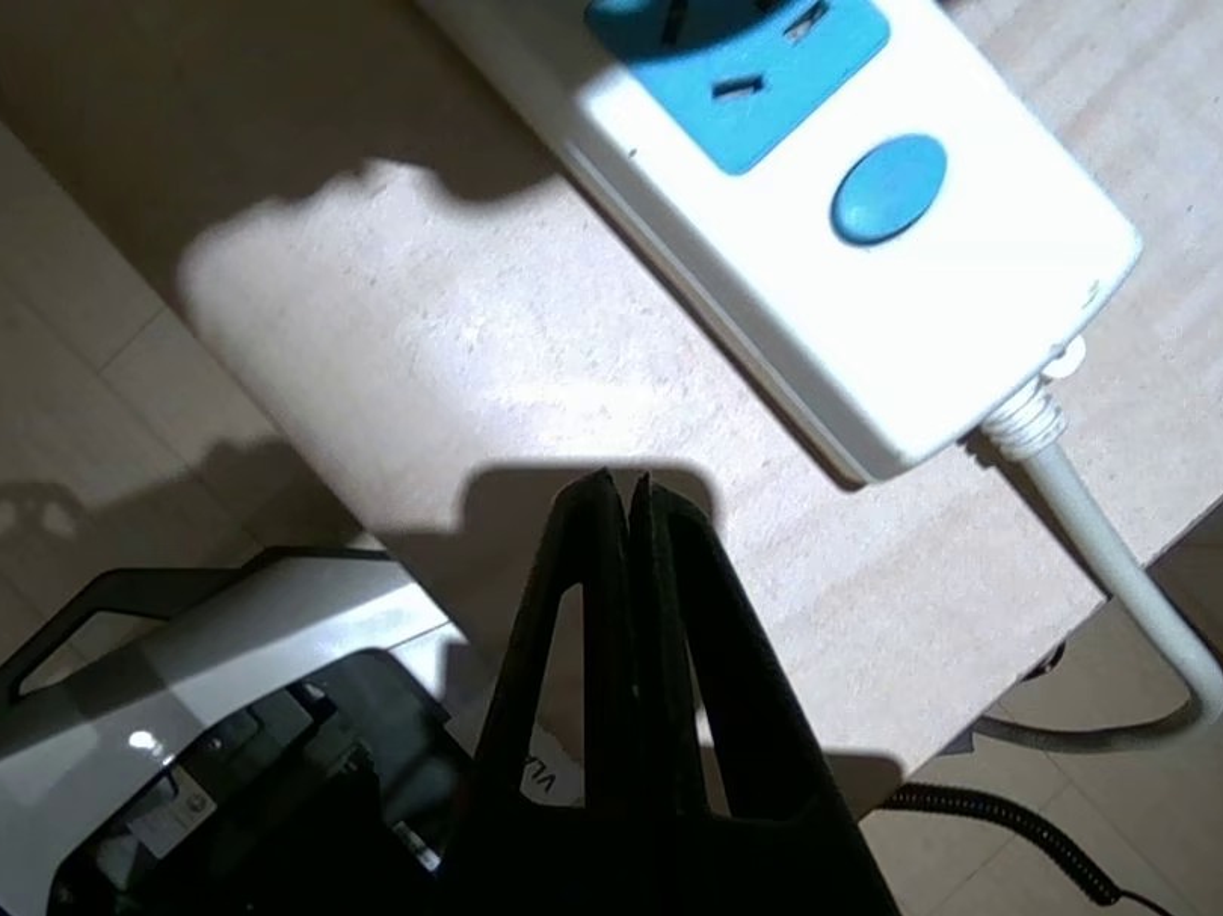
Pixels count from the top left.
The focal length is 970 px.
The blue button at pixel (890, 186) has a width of 0.5 inches.
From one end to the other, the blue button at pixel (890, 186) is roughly 0.8 inches.
